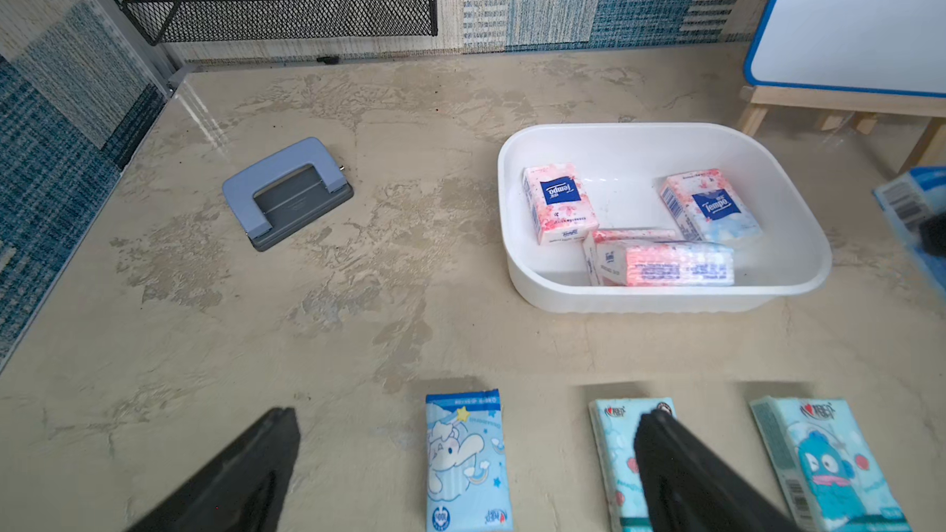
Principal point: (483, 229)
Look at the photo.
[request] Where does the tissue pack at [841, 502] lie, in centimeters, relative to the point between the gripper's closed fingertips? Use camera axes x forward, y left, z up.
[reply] 11.2, -21.6, -10.1
